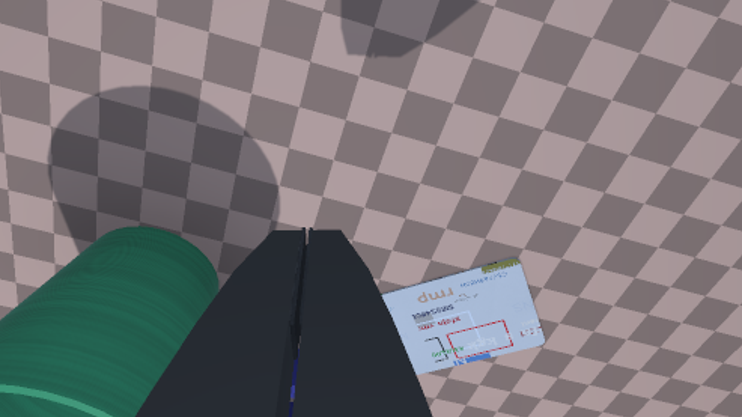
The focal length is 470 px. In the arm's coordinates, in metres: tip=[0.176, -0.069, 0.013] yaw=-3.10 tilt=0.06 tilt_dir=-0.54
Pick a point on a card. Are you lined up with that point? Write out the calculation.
Card: at (465, 316)
Going straight down, the gripper lands at: (328, 139)
Gap right in the picture ≈ 0.058 m
Gap up in the picture ≈ -0.084 m
Picture right, in the arm's axes = (cos(yaw), sin(yaw)) = (cos(-3.10), sin(-3.10)) = (-0.999, -0.042)
Picture up, in the arm's axes = (-sin(yaw), cos(yaw)) = (0.042, -0.999)
Move = gap right × picture right + gap up × picture up = 0.058 × (-0.999, -0.042) + (-0.084) × (0.042, -0.999) = (-0.061, 0.081) m
New position = tip + move = (0.176, -0.069) + (-0.061, 0.081) = (0.115, 0.012) m
Length of the move = √((-0.061)² + 0.081²) = 0.101 m
Lined up (within 0.02 m)? 0.101 ≥ 0.02, so no
